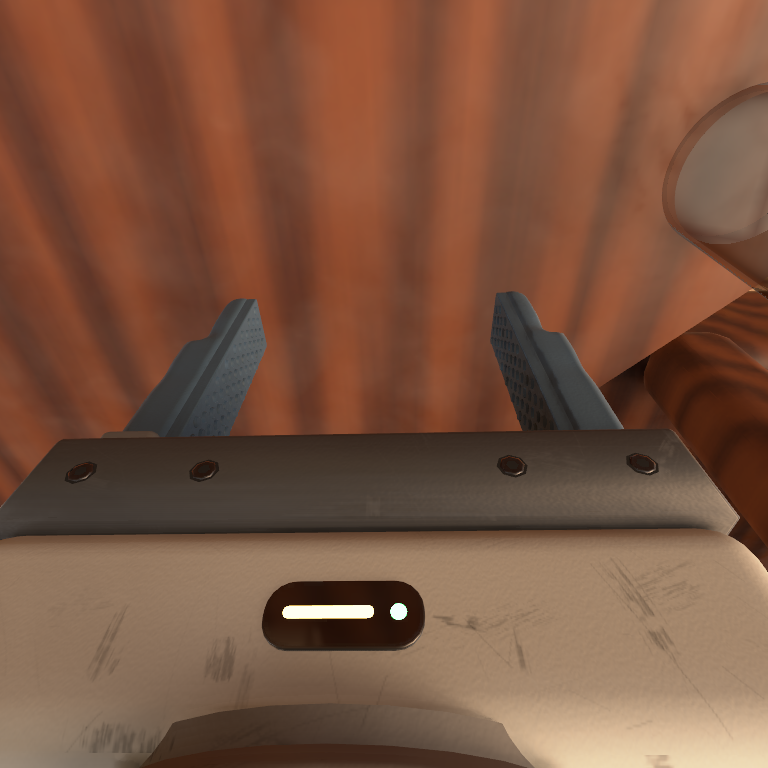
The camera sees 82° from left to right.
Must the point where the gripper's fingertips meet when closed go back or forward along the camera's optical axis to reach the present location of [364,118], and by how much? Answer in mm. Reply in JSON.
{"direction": "forward", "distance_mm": 22}

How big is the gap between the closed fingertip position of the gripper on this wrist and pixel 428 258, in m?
0.073

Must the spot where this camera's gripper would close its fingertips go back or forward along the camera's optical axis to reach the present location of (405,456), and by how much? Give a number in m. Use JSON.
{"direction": "back", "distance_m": 0.088}

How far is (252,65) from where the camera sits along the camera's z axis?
0.174 m

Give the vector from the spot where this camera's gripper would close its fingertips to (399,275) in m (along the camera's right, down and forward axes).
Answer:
(0.011, -0.032, 0.062)

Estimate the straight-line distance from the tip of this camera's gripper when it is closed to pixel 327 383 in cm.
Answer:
11.1

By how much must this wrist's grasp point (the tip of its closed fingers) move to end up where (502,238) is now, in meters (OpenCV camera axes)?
(0.060, -0.046, 0.051)

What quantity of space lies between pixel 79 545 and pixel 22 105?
21.2 cm

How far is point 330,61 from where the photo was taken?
173 millimetres

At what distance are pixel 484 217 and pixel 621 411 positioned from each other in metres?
0.281

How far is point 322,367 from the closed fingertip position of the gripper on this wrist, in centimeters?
10.3

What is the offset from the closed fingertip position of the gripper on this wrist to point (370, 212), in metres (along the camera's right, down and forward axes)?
(-0.004, -0.056, 0.044)

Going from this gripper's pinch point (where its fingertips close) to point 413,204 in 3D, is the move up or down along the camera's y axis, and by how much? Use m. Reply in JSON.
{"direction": "up", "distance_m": 0.059}

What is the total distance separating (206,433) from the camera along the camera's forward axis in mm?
114

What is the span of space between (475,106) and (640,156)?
7.6cm

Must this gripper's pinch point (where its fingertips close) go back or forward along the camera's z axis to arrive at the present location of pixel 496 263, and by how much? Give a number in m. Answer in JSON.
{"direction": "forward", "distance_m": 0.058}

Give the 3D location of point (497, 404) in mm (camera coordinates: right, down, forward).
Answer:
(70, 13, 274)

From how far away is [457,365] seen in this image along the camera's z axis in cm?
25.7

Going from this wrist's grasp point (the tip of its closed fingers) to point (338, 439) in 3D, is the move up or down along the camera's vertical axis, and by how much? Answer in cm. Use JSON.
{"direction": "down", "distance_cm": 3.3}

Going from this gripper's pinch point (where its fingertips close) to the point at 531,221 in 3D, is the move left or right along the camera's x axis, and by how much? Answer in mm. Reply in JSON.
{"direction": "right", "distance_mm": 72}
